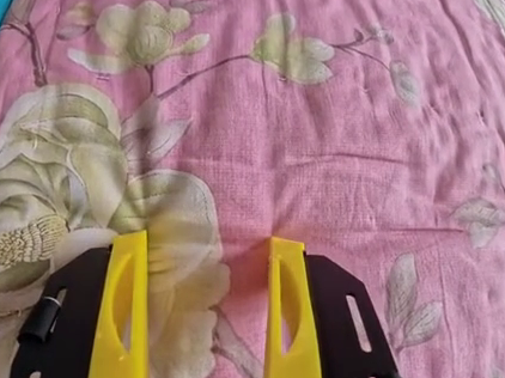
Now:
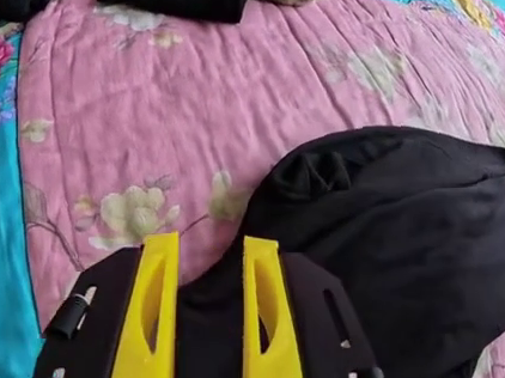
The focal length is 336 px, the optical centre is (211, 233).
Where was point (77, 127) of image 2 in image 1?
out of view
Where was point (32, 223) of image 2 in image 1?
[8, 24]
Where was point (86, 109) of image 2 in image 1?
out of view
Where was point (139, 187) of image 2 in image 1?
[159, 3]
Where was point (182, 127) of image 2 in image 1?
out of view
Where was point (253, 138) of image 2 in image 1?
out of view
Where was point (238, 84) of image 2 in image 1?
out of view
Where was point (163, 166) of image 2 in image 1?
out of view
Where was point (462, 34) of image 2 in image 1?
out of view
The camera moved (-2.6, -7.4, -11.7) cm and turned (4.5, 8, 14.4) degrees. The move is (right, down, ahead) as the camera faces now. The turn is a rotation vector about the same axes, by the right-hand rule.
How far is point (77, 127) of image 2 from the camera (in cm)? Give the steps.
Same point in image 1: out of view, so can't triangulate
Depth by eye ≈ 30.9 cm
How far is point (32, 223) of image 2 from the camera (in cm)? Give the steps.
Same point in image 1: (8, 24)
Lens distortion: too large to triangulate
Depth by eye ≈ 27.6 cm
